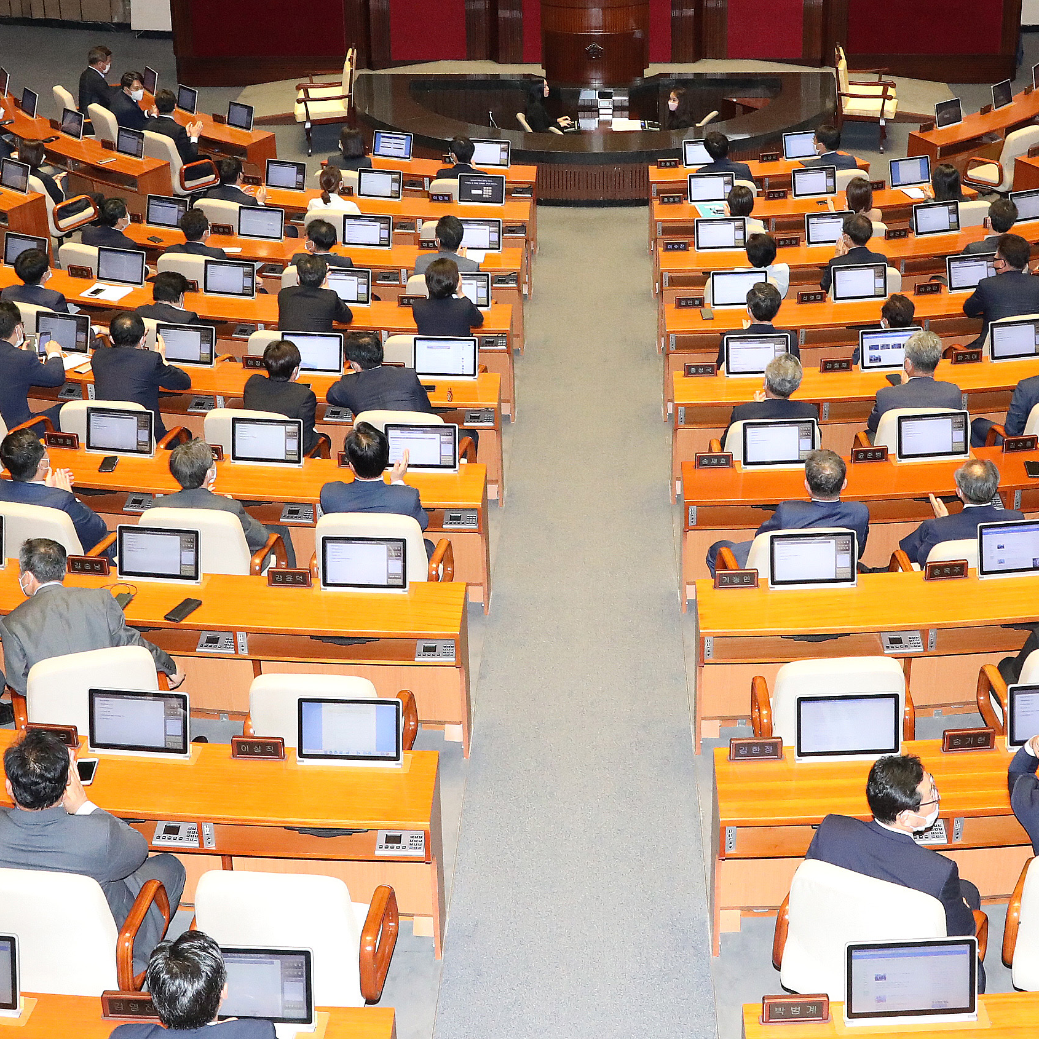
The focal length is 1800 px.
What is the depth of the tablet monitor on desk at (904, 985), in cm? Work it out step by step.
Endpoints: (846, 982), (980, 975)
Physical size ≈ 37.8 cm
Apparent size = √((980 − 846)² + (982 − 975)²) = 134 px
Depth = focal length × physical size / apparent size = 1800 × 37.8 / 134 = 507.8 cm
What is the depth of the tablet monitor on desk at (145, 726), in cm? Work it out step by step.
Endpoints: (89, 720), (188, 724)
Physical size ≈ 35.3 cm
Apparent size = √((188 − 89)² + (724 − 720)²) = 99 px
Depth = focal length × physical size / apparent size = 1800 × 35.3 / 99 = 641.8 cm
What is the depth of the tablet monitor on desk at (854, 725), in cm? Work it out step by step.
Endpoints: (796, 728), (899, 724)
Physical size ≈ 36.7 cm
Apparent size = √((899 − 796)² + (728 − 724)²) = 103 px
Depth = focal length × physical size / apparent size = 1800 × 36.7 / 103 = 641.4 cm
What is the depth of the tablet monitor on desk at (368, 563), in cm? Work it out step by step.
Endpoints: (319, 562), (406, 564)
Physical size ≈ 36.3 cm
Apparent size = √((406 − 319)² + (564 − 562)²) = 87 px
Depth = focal length × physical size / apparent size = 1800 × 36.3 / 87 = 751.0 cm
